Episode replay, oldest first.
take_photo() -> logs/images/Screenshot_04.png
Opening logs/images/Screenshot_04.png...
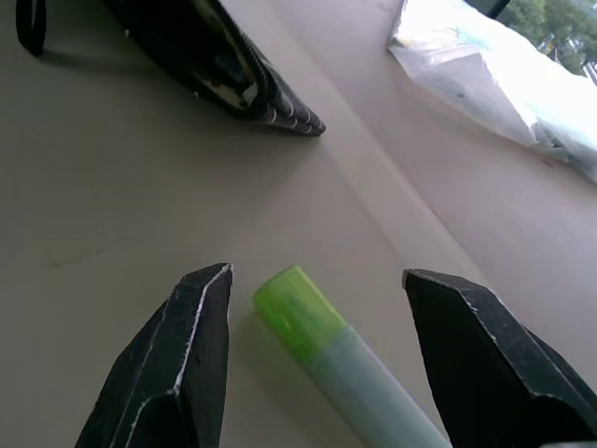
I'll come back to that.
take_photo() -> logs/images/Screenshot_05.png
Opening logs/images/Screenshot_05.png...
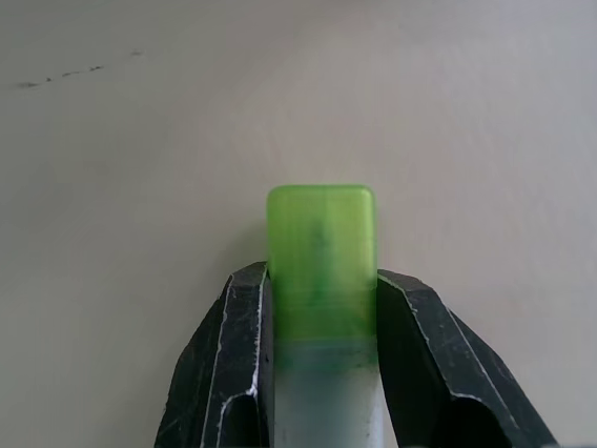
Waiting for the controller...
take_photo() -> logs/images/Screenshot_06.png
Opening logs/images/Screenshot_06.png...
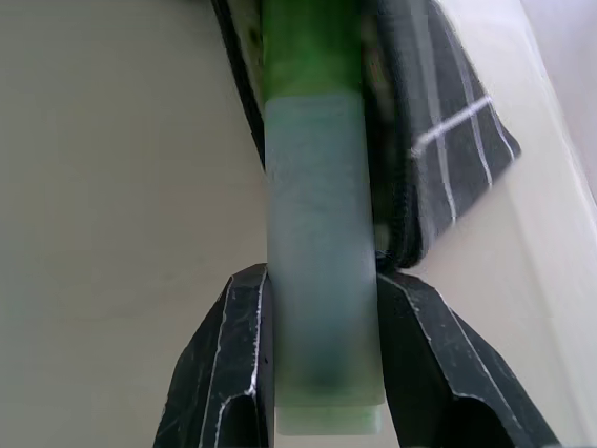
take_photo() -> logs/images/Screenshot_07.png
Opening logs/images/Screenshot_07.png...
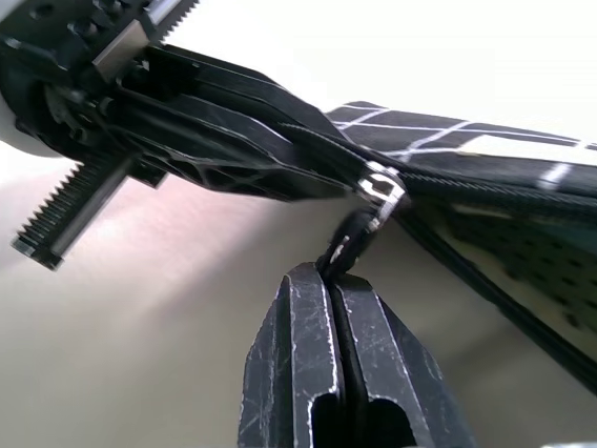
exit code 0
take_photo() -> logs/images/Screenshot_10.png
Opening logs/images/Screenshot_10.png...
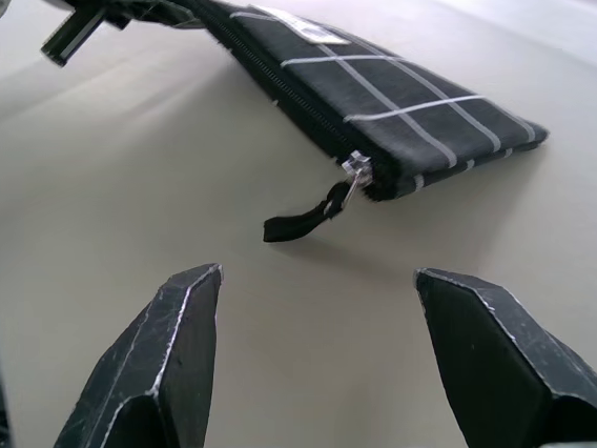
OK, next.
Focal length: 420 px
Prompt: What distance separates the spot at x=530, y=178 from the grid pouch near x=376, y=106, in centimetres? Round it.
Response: approx. 9 centimetres

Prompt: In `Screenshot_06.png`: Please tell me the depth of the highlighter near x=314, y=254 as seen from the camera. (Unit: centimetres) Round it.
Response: approx. 9 centimetres

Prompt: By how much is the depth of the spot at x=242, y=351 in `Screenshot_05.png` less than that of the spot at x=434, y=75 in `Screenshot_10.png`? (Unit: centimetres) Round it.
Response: 15 centimetres

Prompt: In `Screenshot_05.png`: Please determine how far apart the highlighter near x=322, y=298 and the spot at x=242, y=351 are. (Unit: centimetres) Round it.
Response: approx. 3 centimetres

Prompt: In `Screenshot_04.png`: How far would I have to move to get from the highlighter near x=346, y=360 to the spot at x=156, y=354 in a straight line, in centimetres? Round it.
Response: approx. 11 centimetres

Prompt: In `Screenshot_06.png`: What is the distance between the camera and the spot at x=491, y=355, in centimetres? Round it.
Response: approx. 6 centimetres

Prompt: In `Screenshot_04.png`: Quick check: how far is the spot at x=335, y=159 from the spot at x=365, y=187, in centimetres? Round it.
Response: approx. 3 centimetres

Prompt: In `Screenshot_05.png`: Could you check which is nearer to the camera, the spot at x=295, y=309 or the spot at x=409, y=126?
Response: the spot at x=295, y=309

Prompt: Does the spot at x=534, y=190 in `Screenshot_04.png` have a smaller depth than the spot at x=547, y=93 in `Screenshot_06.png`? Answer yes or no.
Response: no

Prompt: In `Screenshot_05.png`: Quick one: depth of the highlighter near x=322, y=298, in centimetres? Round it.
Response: approx. 9 centimetres

